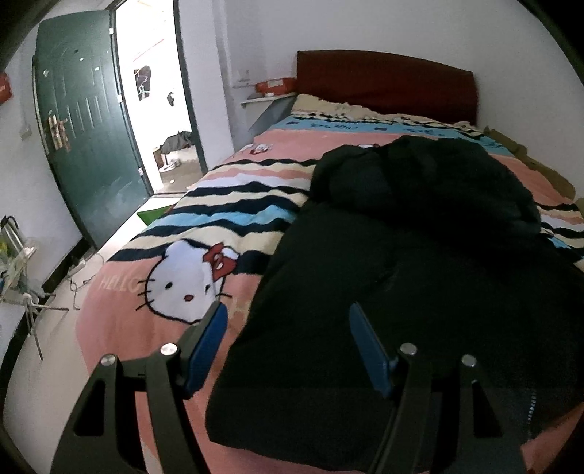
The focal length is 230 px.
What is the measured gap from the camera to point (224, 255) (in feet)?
0.963

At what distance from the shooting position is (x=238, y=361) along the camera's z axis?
5.61 inches

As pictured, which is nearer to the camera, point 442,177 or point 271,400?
point 271,400

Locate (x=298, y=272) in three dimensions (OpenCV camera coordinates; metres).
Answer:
(0.008, 0.026, 0.215)

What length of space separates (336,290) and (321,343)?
54mm

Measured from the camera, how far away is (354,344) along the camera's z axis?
13.9 cm

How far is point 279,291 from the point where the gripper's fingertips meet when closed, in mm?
68

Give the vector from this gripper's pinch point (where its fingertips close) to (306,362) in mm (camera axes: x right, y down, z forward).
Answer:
(12, 44, 4)

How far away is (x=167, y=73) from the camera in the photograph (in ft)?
5.702

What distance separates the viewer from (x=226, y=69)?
0.989m

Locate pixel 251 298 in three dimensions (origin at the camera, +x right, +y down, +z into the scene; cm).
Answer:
(-4.0, 5.7, 23.0)

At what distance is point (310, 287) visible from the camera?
0.642 ft

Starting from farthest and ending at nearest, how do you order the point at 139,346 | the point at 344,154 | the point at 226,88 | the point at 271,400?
the point at 226,88 → the point at 344,154 → the point at 139,346 → the point at 271,400

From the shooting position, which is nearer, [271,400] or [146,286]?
[271,400]

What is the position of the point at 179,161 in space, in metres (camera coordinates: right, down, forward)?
(-1.376, -1.048, 2.408)

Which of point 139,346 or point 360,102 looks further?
point 360,102

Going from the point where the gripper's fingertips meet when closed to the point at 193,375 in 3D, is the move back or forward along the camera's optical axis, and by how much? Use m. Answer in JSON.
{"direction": "back", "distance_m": 0.066}

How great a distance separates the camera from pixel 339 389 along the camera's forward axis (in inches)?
4.45

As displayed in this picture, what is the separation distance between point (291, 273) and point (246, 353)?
0.301ft

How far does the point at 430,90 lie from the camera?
1098mm

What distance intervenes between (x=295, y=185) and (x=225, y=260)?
24.5 centimetres

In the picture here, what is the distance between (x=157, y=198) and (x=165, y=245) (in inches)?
70.12

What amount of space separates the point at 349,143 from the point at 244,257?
0.682 meters

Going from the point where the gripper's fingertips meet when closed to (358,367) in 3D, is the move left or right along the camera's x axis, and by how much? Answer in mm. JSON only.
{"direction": "right", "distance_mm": 45}

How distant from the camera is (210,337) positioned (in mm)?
88

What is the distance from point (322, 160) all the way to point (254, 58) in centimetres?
151.9

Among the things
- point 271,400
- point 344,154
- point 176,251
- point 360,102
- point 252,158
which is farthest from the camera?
point 360,102
